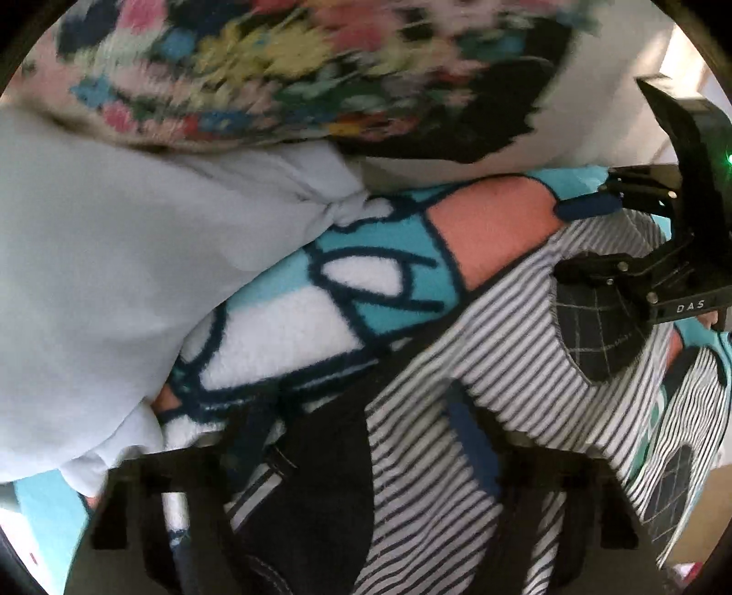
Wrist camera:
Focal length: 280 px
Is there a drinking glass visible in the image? No, there is not.
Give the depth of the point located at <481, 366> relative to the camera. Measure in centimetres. 12.1 cm
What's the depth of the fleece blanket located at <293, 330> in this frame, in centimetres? 12.5 cm
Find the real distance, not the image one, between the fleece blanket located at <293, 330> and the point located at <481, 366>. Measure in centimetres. 8.8 cm
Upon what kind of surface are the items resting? A colorful printed fabric
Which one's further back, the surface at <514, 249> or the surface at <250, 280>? the surface at <514, 249>
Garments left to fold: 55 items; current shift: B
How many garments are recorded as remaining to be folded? There are 55 items remaining to be folded.
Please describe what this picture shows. Black grippers are positioned at a striped garment with dark patches, which lies on a colorful printed fabric beside a soft pale item and a dark floral one.
